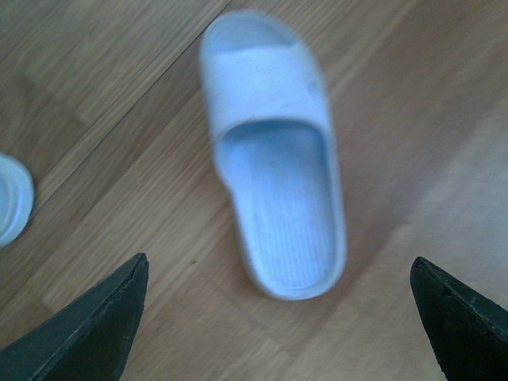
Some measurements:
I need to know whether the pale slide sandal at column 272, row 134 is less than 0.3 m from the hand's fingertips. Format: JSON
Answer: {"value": true}
